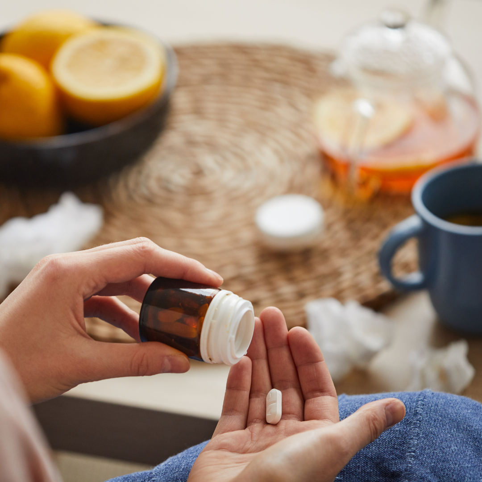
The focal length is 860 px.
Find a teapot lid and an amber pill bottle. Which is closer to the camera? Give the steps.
Teapot lid: pixel (393, 52), depth ≈ 66.6 cm
Amber pill bottle: pixel (197, 320), depth ≈ 45.1 cm
Comparison: 45.1 < 66.6
Closer to the camera: amber pill bottle
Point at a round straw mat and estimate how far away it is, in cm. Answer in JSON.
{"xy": [242, 172], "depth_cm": 73.0}
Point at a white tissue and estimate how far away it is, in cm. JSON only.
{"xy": [346, 333], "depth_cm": 58.2}
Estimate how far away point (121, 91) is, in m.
0.688
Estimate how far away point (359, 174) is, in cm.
69.1
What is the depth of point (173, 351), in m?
0.462
